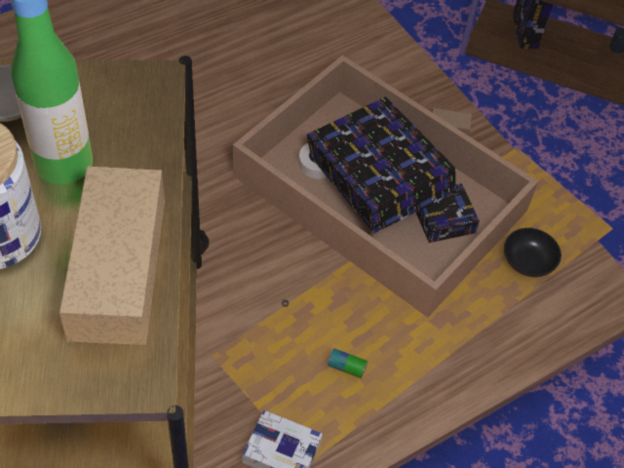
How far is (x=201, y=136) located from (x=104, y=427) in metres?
0.65

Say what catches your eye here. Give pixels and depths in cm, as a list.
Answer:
- bowl (532, 252): 155.2 cm

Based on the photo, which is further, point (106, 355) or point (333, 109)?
point (333, 109)

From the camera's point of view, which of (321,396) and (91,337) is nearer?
(91,337)

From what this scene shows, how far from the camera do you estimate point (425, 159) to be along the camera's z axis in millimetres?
1504

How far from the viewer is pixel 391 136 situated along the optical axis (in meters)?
1.54

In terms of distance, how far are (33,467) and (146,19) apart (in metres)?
0.94

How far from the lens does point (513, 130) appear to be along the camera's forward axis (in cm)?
288.9

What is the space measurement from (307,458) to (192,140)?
0.43 meters

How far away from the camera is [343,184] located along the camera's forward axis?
4.983 ft

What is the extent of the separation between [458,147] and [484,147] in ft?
0.15

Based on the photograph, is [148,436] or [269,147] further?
[269,147]

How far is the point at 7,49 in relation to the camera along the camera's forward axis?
1736mm

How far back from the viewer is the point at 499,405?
1.42 m

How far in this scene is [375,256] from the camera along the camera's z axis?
147.1 cm

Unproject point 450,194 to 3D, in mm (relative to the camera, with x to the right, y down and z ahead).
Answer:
(205, -58, 1522)

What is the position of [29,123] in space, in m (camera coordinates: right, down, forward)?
(-0.270, -0.106, 0.987)

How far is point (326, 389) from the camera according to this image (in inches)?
55.26
